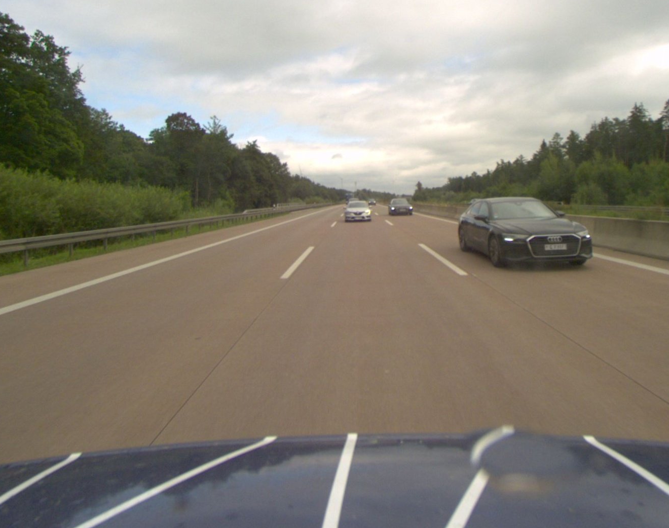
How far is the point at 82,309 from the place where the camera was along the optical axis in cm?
801

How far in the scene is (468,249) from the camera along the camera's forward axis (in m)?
13.8

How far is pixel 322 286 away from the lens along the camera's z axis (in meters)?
9.00

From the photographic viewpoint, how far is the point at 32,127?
38096 mm

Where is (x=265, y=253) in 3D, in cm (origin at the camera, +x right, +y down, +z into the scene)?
(-215, -40, 1480)

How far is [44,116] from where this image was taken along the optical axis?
39.6 m

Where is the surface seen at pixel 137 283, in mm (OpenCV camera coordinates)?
(-4172, 347, 10149)

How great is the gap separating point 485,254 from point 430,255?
148 centimetres

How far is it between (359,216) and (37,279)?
21.6 m

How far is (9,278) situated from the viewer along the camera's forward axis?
11.6 meters

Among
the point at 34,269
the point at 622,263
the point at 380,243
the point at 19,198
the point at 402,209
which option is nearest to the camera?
the point at 622,263

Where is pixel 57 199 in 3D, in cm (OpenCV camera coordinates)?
(-1135, -276, 1931)

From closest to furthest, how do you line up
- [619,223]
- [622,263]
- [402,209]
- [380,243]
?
[622,263]
[619,223]
[380,243]
[402,209]

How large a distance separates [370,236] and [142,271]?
9.91 metres

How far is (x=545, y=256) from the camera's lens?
1165 centimetres

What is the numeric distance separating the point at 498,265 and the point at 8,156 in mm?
45089

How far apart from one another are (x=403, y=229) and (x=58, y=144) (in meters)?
35.7

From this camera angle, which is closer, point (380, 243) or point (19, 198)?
point (380, 243)

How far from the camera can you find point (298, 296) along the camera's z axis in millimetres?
8202

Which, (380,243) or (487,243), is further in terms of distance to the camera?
(380,243)

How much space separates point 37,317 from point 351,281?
17.5ft

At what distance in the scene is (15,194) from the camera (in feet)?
58.9

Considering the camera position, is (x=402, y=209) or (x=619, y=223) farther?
(x=402, y=209)
